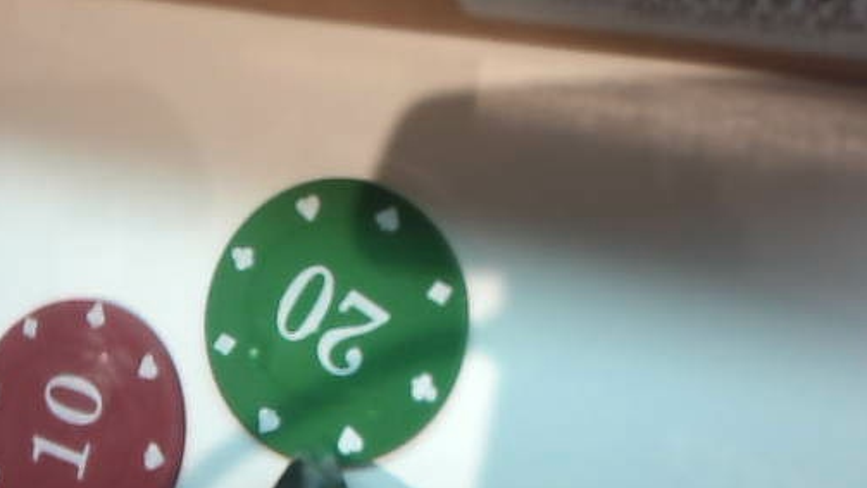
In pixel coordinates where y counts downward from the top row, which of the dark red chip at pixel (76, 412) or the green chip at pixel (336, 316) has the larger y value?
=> the dark red chip
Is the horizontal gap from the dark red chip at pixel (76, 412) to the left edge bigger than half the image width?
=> no
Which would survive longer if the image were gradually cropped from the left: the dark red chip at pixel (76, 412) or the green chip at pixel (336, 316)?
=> the green chip
